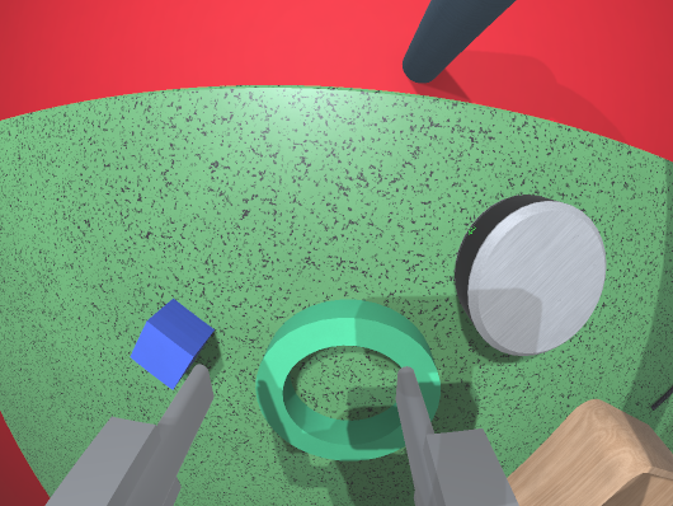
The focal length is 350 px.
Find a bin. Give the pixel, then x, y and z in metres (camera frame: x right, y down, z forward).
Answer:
[592, 477], at (0.176, 0.152, 0.162)

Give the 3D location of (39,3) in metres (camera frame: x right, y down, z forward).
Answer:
(-1.044, -0.891, 0.703)

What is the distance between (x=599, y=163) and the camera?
0.550 ft

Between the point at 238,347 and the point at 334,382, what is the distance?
0.215 feet

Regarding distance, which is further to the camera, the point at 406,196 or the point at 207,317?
the point at 207,317

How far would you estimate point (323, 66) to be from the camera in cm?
76.3

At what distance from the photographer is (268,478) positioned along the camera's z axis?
0.816ft

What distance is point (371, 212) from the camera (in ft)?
0.610

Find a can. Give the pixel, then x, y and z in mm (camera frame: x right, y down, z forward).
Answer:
(530, 273), at (94, 10, 153)

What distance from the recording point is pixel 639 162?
0.538 feet

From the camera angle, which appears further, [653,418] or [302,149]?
[653,418]

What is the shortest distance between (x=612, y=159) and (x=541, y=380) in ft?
0.512

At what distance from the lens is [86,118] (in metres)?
0.179

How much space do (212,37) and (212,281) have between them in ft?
2.714

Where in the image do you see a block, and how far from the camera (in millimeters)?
[170,342], 178 millimeters

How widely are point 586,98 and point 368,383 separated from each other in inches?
38.17

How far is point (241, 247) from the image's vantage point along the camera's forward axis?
0.196 m

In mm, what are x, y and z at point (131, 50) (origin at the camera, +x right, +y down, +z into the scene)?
(-574, -572, 762)

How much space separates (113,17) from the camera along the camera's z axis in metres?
0.732
